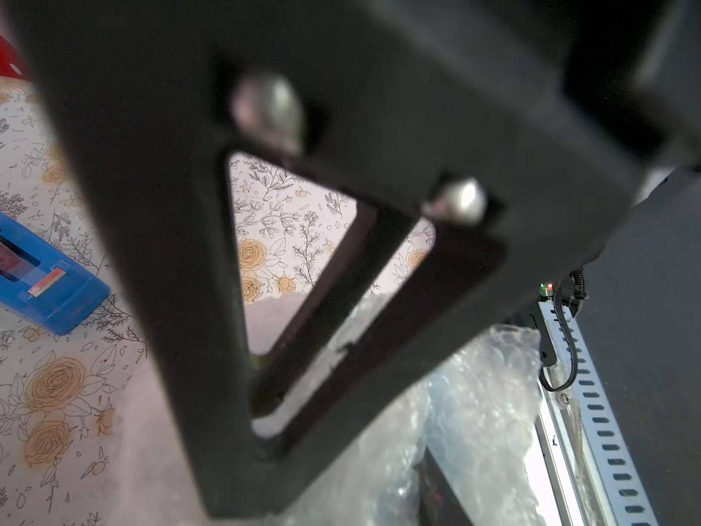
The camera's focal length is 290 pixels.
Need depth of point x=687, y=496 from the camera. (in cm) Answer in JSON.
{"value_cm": 24.0}
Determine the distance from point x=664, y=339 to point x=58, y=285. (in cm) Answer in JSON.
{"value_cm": 60.7}
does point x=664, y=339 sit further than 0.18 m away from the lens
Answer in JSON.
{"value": true}
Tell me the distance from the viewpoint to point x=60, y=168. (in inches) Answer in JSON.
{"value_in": 14.1}
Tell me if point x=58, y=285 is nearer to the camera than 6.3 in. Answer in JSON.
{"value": false}
